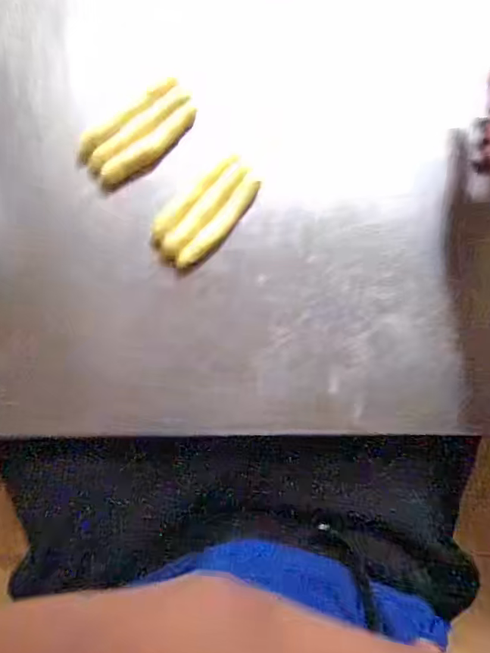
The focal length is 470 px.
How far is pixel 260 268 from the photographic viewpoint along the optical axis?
42.1cm

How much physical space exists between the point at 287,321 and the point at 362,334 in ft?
0.222

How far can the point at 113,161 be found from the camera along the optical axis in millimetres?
395

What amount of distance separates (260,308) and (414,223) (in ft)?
0.518

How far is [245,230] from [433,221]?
172 mm

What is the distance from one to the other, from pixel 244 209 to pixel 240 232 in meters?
0.020

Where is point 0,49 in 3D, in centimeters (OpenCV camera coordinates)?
(-21.1, -23.8, 39.8)

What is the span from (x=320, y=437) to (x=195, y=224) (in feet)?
0.698

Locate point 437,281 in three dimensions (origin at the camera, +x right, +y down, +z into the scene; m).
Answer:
(0.171, -0.039, 0.443)

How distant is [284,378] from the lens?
16.37 inches

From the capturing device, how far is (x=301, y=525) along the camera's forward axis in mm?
401

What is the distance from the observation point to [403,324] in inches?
16.99

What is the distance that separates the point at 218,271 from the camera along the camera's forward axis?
0.414m

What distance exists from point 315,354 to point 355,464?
0.101 meters

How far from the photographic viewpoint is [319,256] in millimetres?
431

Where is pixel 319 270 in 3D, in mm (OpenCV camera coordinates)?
(65, -49, 431)

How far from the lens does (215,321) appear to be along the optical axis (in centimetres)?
41.3

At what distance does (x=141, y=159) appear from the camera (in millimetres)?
404
